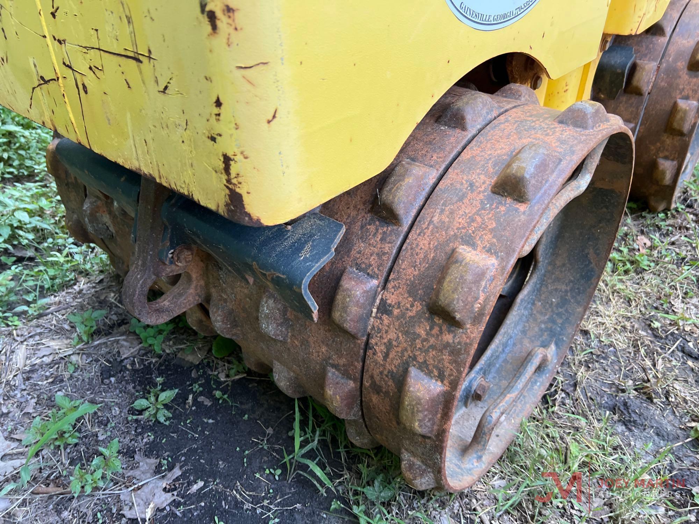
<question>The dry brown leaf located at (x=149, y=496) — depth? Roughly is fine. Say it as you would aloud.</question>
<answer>one thousand forty-seven millimetres</answer>
